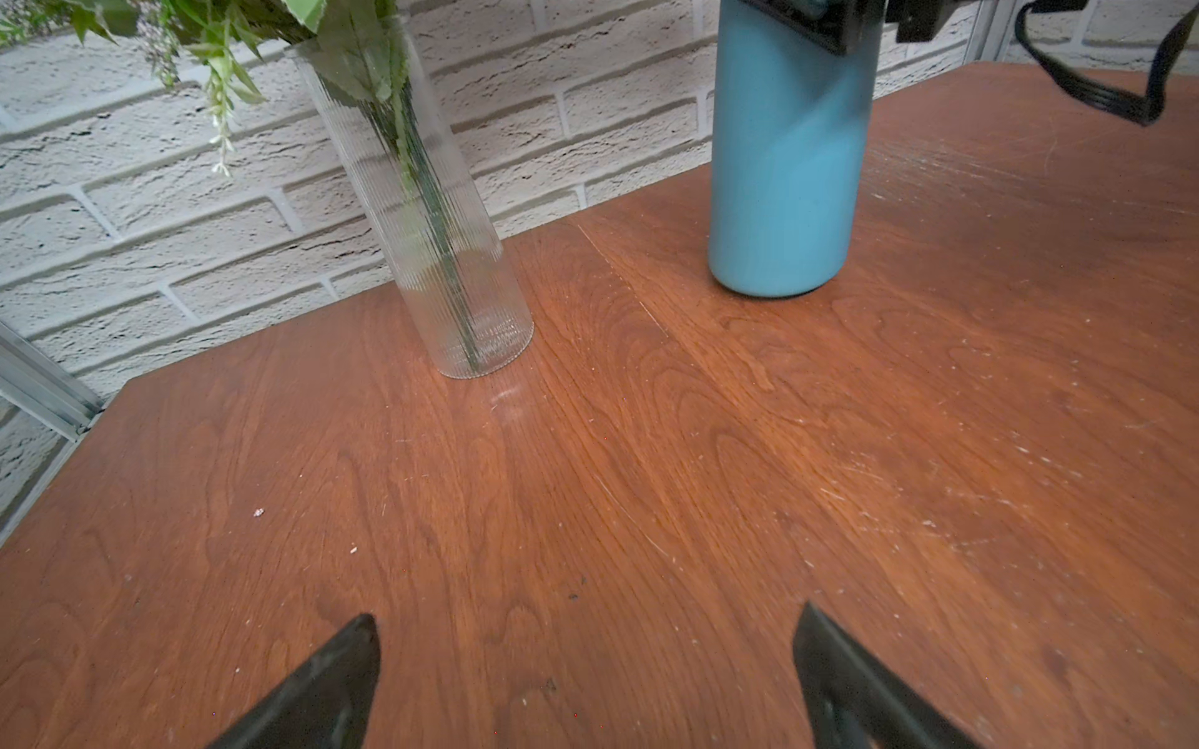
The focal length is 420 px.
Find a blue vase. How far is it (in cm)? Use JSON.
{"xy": [785, 175], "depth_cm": 25.8}
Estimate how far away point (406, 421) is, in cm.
31.2
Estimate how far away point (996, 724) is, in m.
0.141
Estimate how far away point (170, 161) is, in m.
0.387
